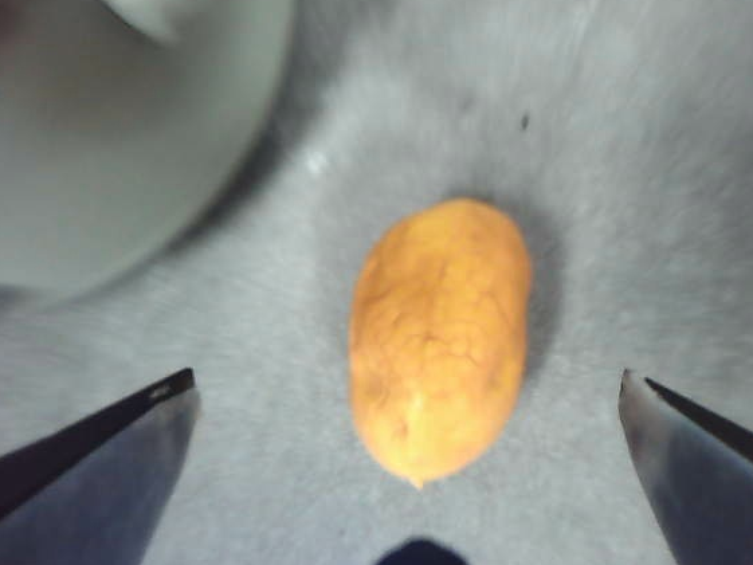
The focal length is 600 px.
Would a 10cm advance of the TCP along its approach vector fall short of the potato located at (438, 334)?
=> no
